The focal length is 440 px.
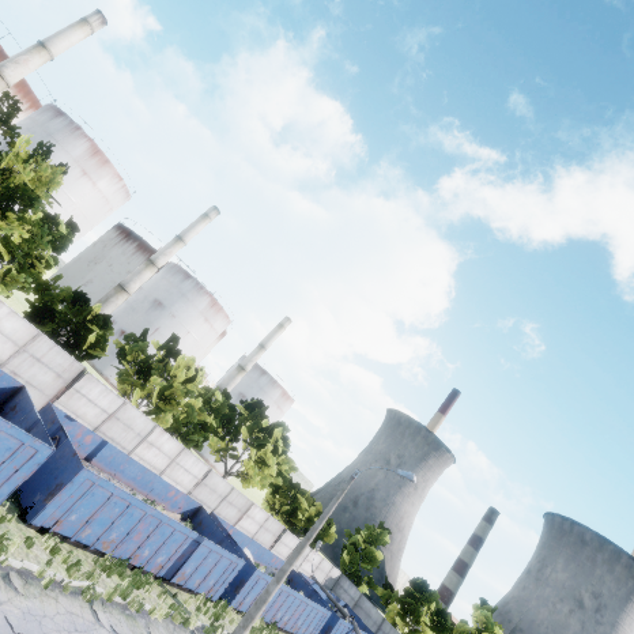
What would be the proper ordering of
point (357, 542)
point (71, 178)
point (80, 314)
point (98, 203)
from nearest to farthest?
point (80, 314)
point (71, 178)
point (98, 203)
point (357, 542)

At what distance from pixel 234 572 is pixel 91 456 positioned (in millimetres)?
9089

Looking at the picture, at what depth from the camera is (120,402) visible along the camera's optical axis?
878 inches

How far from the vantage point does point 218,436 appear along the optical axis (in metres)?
36.4

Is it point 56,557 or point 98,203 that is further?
point 98,203

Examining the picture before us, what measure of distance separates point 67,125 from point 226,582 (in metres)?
43.5

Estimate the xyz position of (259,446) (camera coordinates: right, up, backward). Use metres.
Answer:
(-4.92, -10.44, -36.81)

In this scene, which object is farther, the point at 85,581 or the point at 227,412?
the point at 227,412

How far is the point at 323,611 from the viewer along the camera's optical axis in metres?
31.1

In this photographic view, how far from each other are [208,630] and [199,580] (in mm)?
2346

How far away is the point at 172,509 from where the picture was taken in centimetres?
2406

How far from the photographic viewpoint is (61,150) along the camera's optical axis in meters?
41.6

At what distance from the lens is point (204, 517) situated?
2503cm

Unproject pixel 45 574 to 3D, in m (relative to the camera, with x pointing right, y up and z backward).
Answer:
(-7.80, -7.27, -12.88)

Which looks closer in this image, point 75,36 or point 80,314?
point 80,314

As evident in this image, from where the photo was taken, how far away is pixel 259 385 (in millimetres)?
76962

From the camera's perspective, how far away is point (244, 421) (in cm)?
3797

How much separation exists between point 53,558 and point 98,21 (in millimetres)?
45668

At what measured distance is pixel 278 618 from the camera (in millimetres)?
27231

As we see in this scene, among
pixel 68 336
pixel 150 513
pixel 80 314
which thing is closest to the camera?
pixel 150 513

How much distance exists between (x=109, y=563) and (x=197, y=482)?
11868 mm

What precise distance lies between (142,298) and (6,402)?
148ft

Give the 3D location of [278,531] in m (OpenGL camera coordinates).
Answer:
(-3.34, -17.09, -37.12)
